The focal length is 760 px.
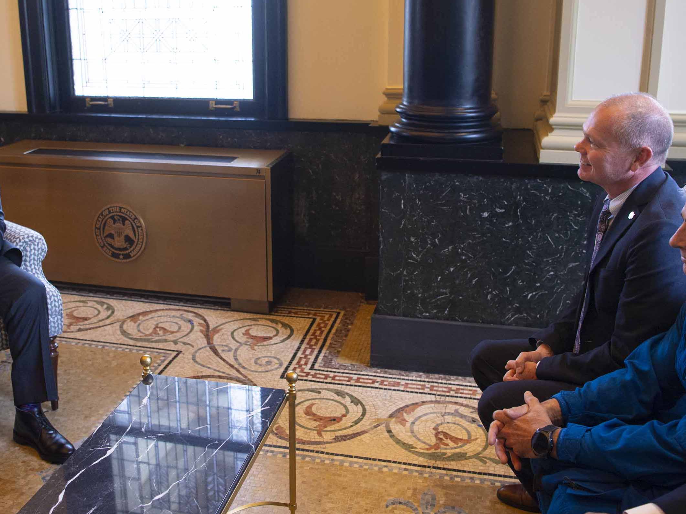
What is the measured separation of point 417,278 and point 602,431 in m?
1.52

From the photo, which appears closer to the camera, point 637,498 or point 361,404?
point 637,498

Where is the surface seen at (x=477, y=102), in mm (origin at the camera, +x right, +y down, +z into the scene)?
(545, -624, 3029)

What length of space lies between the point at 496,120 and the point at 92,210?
2059mm

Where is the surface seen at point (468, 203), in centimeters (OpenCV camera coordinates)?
(50, -21, 298)

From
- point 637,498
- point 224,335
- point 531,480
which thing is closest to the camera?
point 637,498

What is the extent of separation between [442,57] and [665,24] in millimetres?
847

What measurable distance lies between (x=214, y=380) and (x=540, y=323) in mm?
1321

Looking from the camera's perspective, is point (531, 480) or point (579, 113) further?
point (579, 113)

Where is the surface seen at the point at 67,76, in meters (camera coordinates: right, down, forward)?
(-1.59, -1.04, 4.32)

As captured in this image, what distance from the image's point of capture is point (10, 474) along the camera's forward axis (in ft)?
8.22

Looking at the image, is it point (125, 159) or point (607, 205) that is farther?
point (125, 159)

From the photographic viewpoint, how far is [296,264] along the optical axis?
165 inches

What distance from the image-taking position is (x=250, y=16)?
3921 mm

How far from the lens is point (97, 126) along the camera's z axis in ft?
13.9

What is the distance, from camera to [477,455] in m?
2.59

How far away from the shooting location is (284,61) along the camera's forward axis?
3.89 meters

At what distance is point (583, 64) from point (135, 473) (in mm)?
2177

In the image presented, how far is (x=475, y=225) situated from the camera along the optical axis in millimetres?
2996

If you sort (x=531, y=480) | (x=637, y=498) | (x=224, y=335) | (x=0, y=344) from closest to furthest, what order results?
(x=637, y=498)
(x=531, y=480)
(x=0, y=344)
(x=224, y=335)

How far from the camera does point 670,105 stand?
9.61ft

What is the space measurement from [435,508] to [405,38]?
180 cm

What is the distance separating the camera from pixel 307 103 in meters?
3.95
